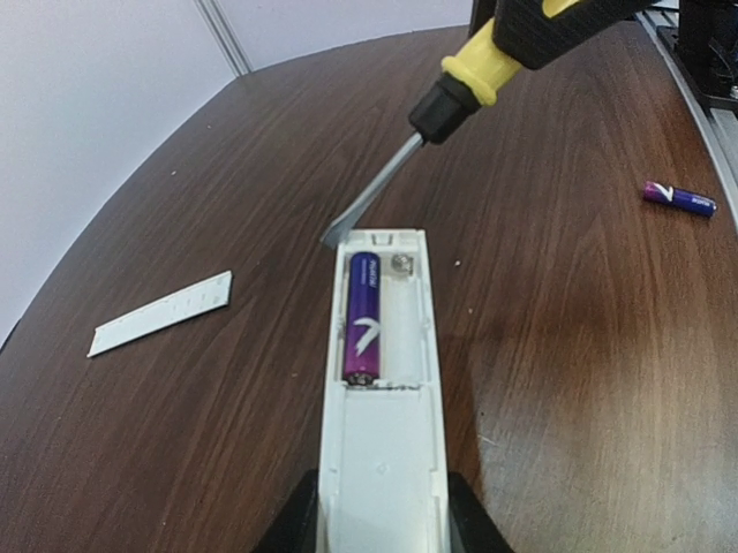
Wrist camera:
State how much farther from the camera point x=73, y=437 is than point x=340, y=285. Answer: 0.089 m
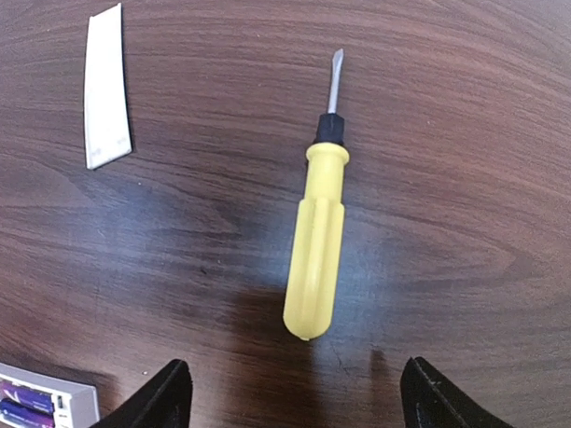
State how much farther from the camera point x=216, y=11 is than point x=160, y=218. Answer: 0.040 m
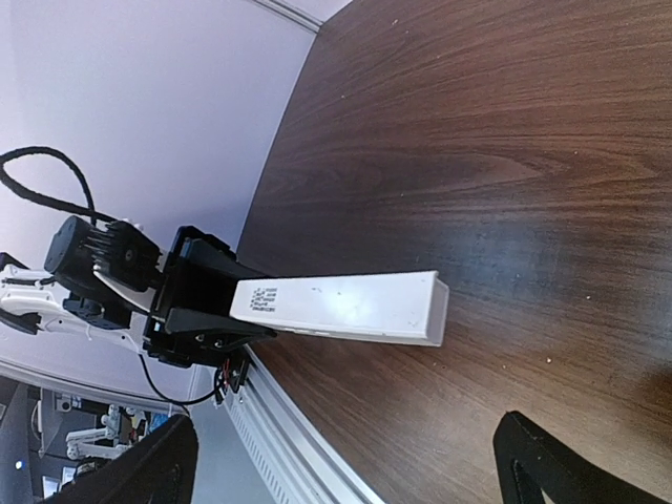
State how much farther from the camera point x=110, y=435 is than point x=296, y=218. Answer: 0.519 m
